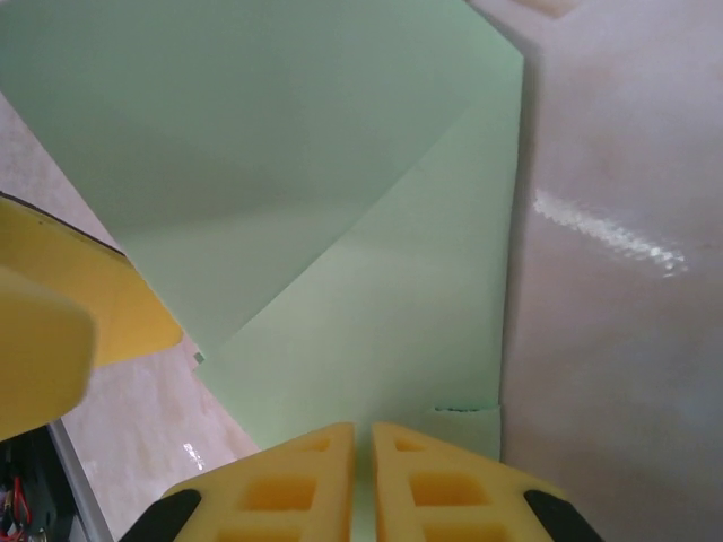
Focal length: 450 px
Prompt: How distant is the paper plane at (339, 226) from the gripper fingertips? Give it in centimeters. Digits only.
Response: 5.1

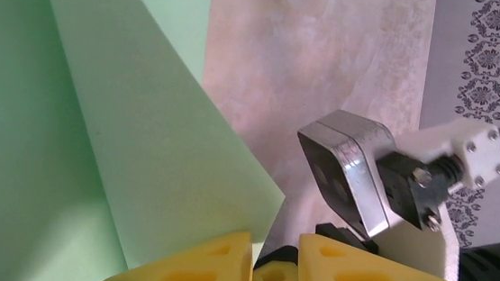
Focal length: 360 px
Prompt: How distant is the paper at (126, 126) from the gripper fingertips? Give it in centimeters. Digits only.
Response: 5.0

